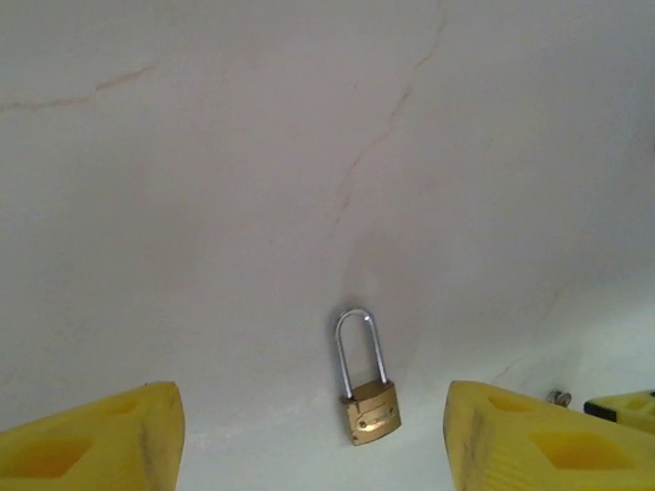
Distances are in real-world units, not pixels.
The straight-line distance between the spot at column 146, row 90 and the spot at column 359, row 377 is 17.5 centimetres.
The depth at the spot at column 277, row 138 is 21.8 centimetres.
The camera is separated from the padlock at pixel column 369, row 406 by 24.9 centimetres.
